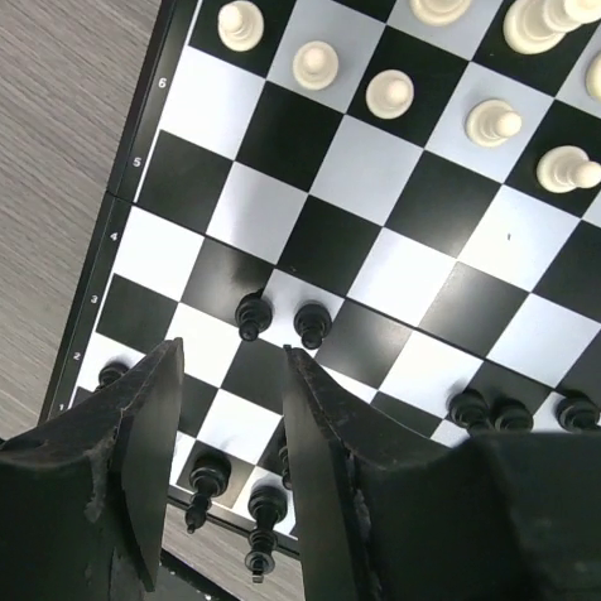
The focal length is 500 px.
Suppose the planner mirrors the frame horizontally. Which side, left or right, holds the small black-and-white checked chessboard at (460, 275)?
Left.

If the white pawn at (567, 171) were slid sideways to the nearer side edge of the photo, which edge would it reach, left or right?
Right.

